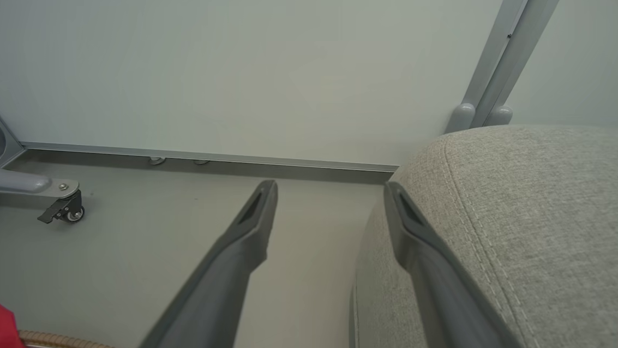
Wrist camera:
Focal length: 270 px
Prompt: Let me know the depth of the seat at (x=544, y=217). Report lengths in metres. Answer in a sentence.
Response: Looking through the camera, the seat at (x=544, y=217) is about 0.141 meters away.

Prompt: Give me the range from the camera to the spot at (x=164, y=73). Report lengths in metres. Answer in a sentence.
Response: From the lens, the spot at (x=164, y=73) is about 0.466 meters away.

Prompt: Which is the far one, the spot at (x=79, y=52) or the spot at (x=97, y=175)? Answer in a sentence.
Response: Between the spot at (x=79, y=52) and the spot at (x=97, y=175), the object deeper in the scene is the spot at (x=97, y=175).

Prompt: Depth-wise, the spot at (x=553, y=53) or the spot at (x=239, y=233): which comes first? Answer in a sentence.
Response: Comparing how far the spot at (x=553, y=53) and the spot at (x=239, y=233) are from the camera, the nearer is the spot at (x=239, y=233).

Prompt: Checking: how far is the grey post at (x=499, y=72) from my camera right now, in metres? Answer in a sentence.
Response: The z-distance from the camera to the grey post at (x=499, y=72) is 0.423 meters.

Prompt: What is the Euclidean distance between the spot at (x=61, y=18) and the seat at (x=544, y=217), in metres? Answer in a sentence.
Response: Going straight from the spot at (x=61, y=18) to the seat at (x=544, y=217) covers 0.651 meters.

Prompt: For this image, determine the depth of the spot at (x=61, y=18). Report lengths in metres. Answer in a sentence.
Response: The depth of the spot at (x=61, y=18) is 0.413 meters.

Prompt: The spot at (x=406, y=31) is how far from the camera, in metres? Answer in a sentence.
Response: From the lens, the spot at (x=406, y=31) is about 0.392 meters away.

